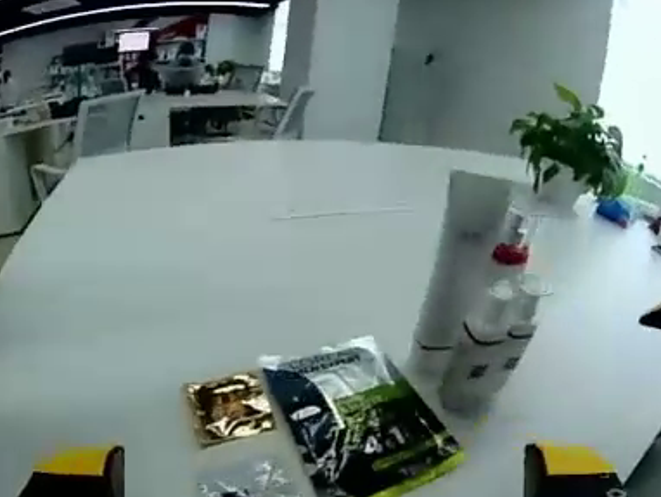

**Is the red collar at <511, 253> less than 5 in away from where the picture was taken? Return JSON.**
{"value": false}

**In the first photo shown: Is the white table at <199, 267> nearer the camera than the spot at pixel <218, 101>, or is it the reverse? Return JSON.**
{"value": "white table at <199, 267>"}

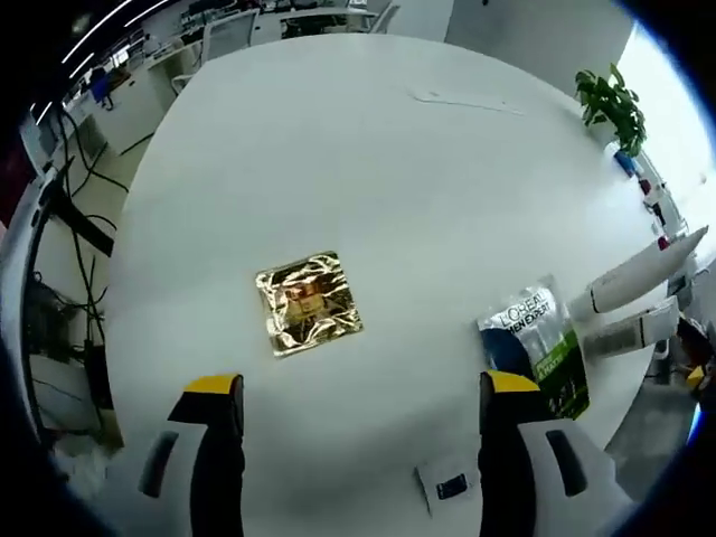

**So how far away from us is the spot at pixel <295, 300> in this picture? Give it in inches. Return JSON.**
{"value_in": 6.4}

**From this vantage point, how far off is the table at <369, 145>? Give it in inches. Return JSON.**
{"value_in": 9.1}

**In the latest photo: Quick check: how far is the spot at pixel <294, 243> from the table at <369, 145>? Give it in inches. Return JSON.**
{"value_in": 5.4}

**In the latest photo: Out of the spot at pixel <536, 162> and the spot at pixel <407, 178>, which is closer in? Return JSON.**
{"value": "spot at pixel <407, 178>"}

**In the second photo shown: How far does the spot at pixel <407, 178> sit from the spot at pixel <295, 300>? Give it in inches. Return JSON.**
{"value_in": 6.0}

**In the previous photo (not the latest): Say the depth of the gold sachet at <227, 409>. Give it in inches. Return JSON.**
{"value_in": 10.4}

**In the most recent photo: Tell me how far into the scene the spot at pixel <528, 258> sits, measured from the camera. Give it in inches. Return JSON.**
{"value_in": 7.5}

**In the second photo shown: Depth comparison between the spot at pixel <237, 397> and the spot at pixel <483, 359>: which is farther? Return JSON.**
{"value": "spot at pixel <483, 359>"}

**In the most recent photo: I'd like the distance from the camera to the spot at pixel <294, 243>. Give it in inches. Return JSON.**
{"value_in": 7.1}

